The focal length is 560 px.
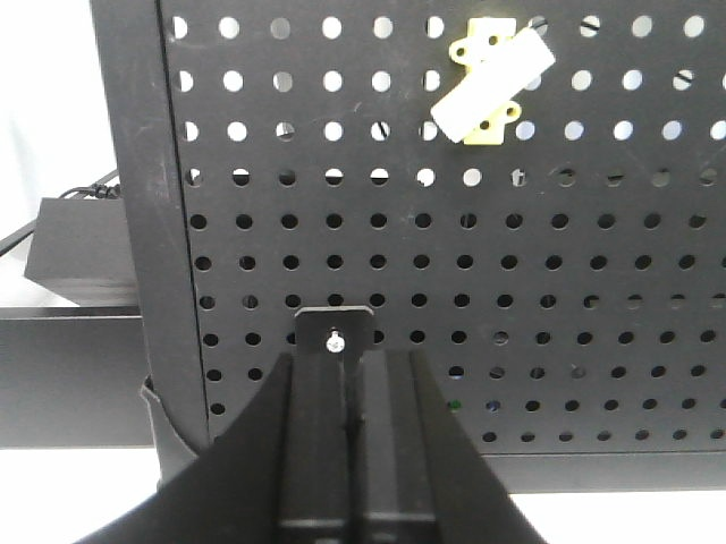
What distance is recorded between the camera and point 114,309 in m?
0.245

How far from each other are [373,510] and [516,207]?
0.141m

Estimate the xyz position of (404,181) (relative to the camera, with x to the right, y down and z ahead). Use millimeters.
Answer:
(18, -22, 188)

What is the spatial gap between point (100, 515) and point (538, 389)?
19.1 cm

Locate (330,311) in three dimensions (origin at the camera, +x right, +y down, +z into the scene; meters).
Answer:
(-0.007, 0.023, 0.205)

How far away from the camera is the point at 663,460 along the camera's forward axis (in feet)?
0.768

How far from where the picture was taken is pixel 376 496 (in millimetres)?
72

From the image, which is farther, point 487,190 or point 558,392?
point 558,392

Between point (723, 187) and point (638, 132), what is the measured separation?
37mm

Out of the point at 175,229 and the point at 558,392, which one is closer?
the point at 175,229

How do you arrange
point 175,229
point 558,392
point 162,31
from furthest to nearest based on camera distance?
point 558,392 > point 175,229 > point 162,31

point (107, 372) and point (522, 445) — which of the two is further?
point (107, 372)

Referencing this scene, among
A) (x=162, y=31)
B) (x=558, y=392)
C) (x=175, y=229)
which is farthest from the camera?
(x=558, y=392)

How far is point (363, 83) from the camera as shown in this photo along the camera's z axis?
0.177m

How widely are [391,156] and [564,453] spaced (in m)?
0.146

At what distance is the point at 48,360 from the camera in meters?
0.248

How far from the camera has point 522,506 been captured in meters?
0.238

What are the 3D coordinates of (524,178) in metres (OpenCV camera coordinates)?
(0.059, -0.023, 0.189)

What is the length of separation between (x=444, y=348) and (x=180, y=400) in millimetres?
105

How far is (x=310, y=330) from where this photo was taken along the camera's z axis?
0.208 m

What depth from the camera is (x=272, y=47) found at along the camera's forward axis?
17.3cm

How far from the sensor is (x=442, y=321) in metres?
0.208

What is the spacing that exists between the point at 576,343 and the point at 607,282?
0.087 feet
